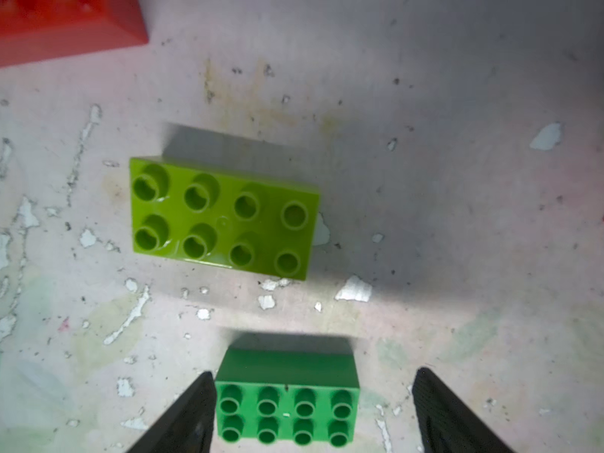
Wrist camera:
in-plane offset from the gripper axis to the green brick at (222, 219) (inches) = left: 1.3; up: 2.0
camera range to the green brick at (222, 219) (inches) = 3.6
